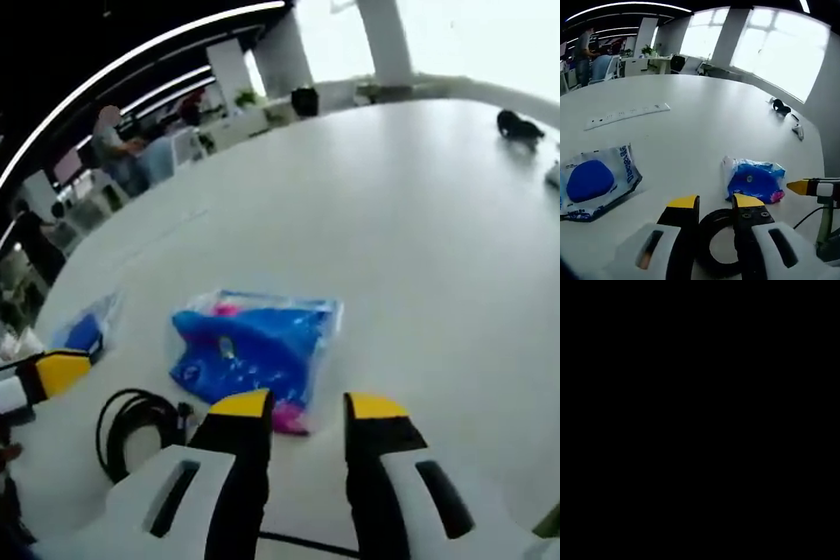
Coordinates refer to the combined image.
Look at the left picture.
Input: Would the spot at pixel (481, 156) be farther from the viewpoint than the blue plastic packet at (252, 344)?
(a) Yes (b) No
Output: a
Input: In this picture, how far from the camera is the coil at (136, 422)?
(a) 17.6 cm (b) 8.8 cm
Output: a
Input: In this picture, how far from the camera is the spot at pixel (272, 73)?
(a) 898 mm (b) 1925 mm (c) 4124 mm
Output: c
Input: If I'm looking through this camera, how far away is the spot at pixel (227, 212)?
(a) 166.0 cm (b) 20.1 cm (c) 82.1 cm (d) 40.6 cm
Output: d
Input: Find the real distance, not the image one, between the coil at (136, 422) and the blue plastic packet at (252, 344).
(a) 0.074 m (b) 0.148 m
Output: b
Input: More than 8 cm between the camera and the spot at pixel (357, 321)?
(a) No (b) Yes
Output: b
